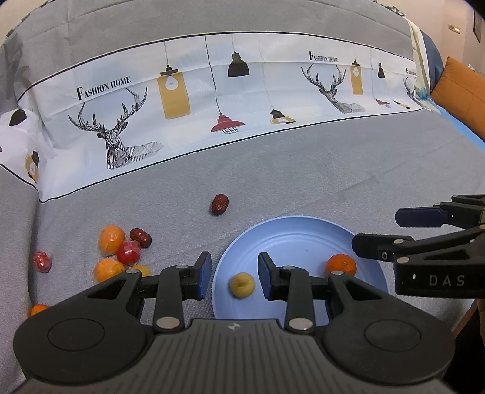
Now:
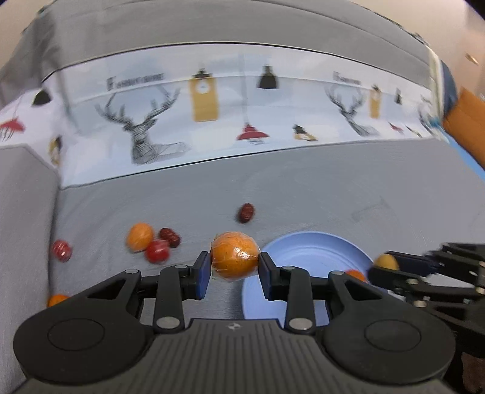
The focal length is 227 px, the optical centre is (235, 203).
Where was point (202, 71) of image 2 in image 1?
[168, 68]
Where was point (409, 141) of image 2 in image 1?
[398, 114]
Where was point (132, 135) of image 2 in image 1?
[106, 141]
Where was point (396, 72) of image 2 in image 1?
[375, 46]
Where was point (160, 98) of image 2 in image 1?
[130, 100]
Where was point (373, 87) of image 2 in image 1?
[354, 63]
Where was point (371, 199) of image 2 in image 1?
[360, 176]
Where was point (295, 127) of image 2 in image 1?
[271, 112]
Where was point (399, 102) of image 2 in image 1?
[382, 76]
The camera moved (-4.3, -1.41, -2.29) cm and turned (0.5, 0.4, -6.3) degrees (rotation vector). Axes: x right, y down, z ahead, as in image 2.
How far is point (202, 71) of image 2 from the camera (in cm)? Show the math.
In image 1: (168, 68)
Lens distortion: too large to triangulate
Estimated depth ≈ 46.4 cm
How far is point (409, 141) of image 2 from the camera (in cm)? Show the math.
In image 1: (398, 114)
Lens distortion: too large to triangulate
Estimated depth ≈ 65.7 cm
